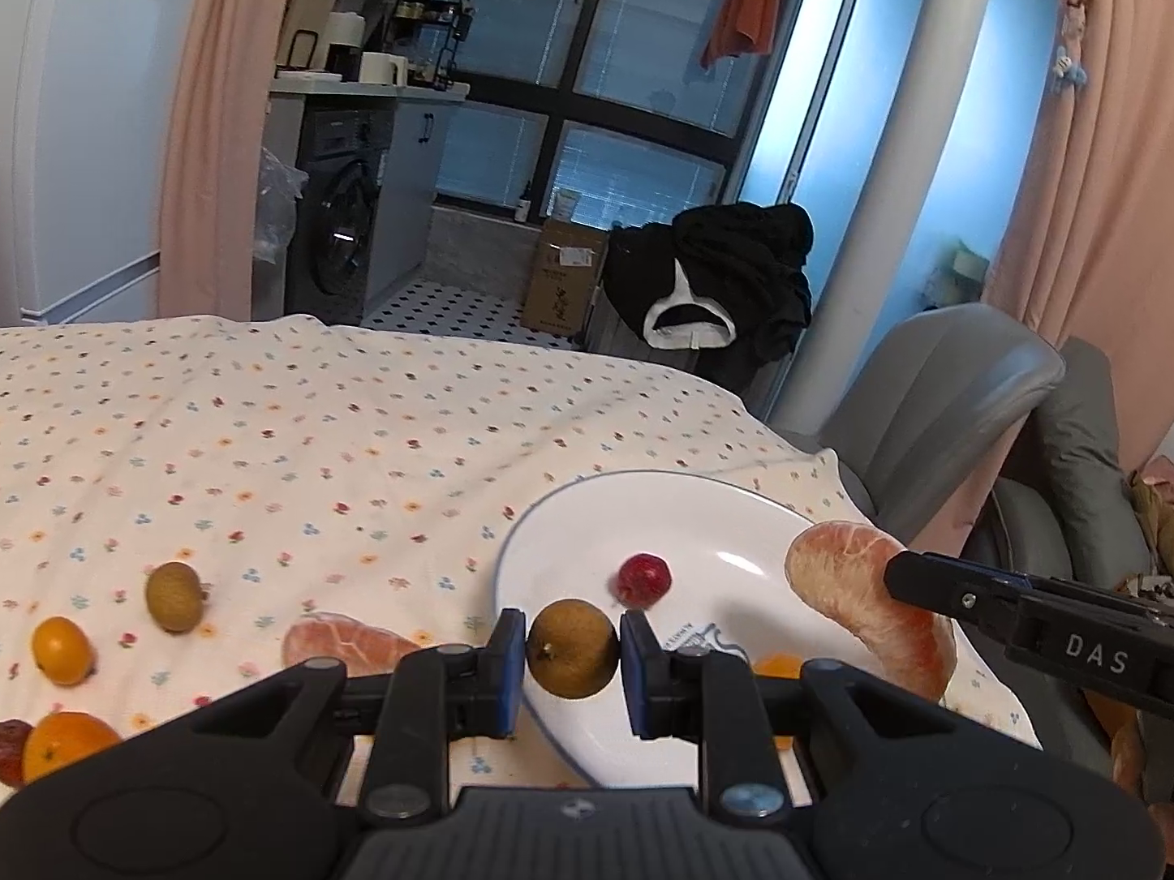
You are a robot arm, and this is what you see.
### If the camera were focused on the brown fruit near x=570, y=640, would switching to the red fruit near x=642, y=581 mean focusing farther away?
Yes.

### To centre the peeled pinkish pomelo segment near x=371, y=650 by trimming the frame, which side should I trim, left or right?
Right.

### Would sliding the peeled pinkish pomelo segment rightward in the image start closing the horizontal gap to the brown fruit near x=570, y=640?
Yes.

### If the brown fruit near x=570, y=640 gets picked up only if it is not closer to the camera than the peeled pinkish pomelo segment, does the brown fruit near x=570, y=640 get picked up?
No.

